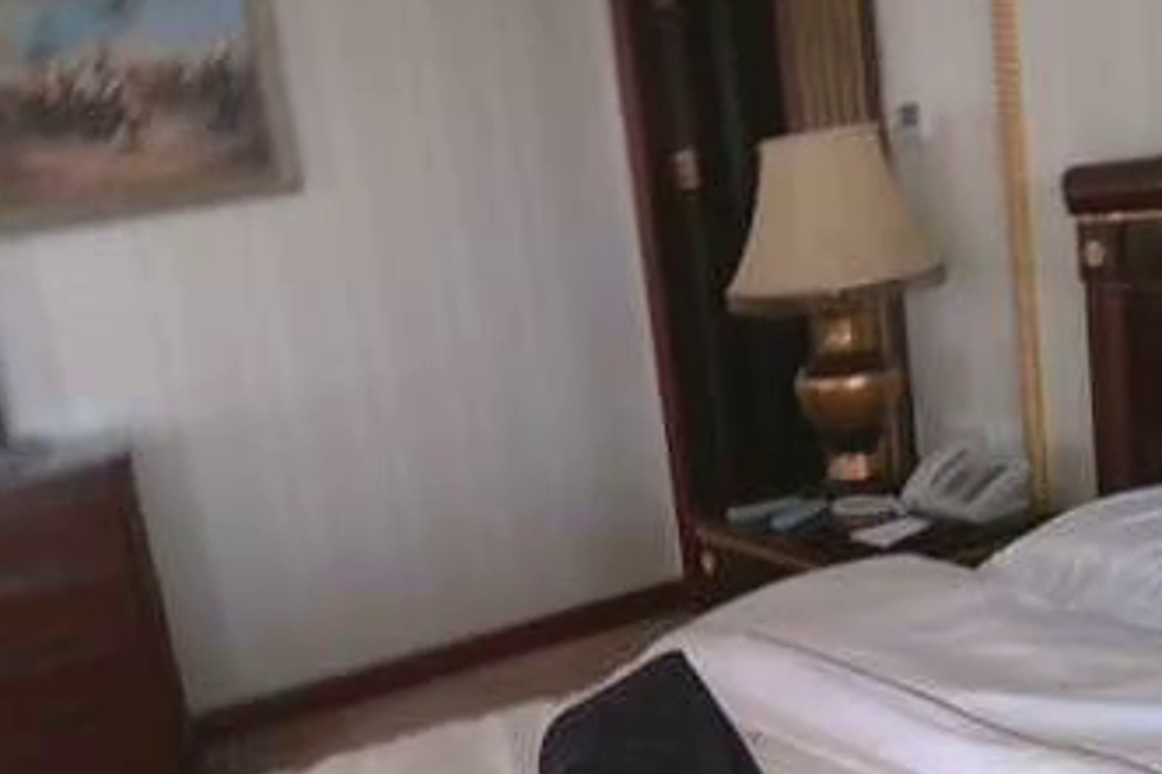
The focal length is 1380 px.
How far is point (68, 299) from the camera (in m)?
3.34
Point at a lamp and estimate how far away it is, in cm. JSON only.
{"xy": [841, 236], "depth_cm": 259.4}
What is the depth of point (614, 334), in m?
3.94
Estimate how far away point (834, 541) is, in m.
2.50
